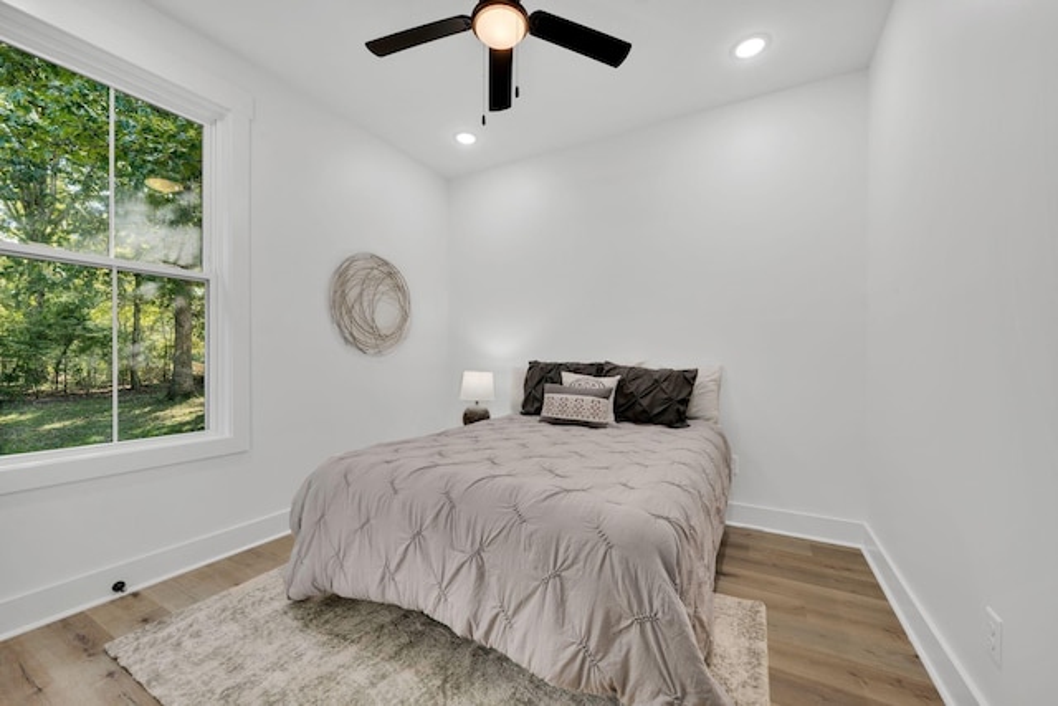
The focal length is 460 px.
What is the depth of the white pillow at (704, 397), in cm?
299.6
